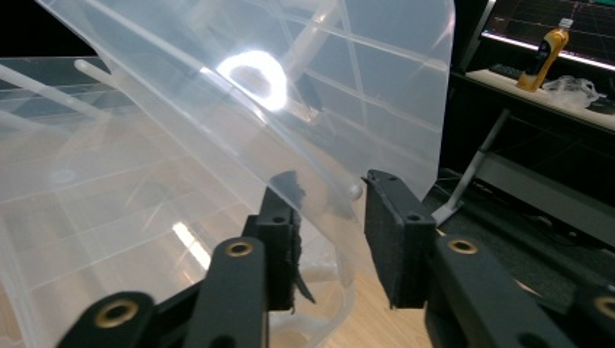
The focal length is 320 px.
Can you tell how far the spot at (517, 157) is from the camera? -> about 1585 millimetres
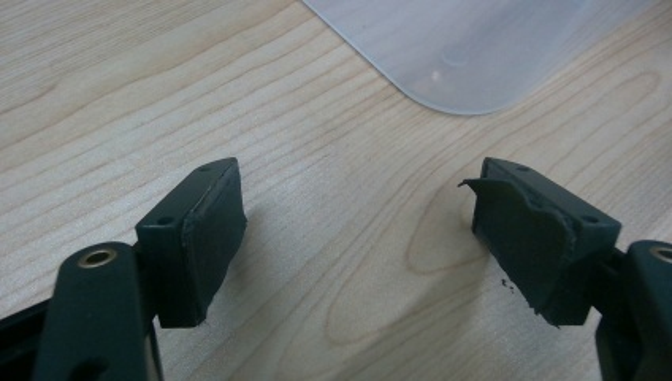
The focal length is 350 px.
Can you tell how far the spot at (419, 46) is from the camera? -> about 138 millimetres
